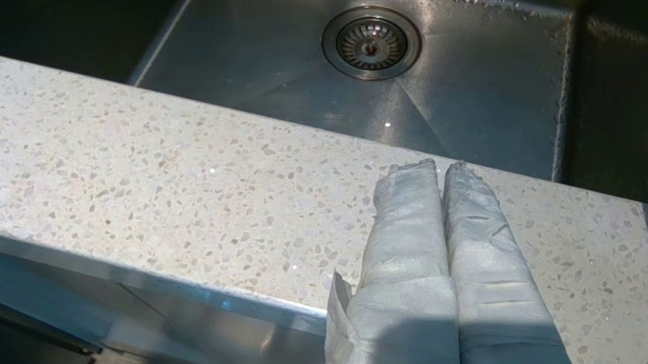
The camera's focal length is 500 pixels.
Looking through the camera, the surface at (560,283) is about 22 cm away.
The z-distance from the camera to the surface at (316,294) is 23 cm.
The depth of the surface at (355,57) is 62 cm.
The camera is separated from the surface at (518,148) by 54 cm.
